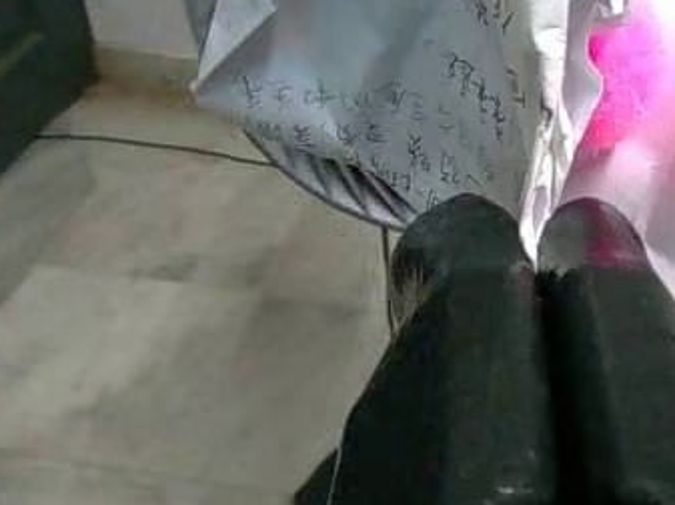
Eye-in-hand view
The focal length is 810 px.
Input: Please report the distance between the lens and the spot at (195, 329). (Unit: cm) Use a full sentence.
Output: The range from the camera to the spot at (195, 329) is 109.9 cm.
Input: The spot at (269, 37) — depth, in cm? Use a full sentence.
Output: The distance between the lens and the spot at (269, 37) is 14.8 cm.
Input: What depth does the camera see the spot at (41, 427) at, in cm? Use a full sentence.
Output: Relative to the camera, the spot at (41, 427) sits at a depth of 100.9 cm.
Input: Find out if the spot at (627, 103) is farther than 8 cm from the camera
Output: Yes.
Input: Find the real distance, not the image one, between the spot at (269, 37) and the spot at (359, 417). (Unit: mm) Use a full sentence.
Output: Measured in 3D, the distance from the spot at (269, 37) to the spot at (359, 417) is 97 mm.
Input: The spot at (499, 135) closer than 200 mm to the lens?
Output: Yes.
